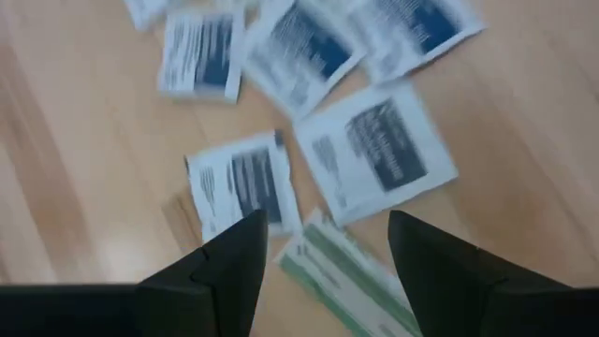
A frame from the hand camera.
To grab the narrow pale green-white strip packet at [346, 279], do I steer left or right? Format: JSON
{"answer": "right"}
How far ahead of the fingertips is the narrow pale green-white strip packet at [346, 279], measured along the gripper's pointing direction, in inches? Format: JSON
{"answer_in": 0.7}
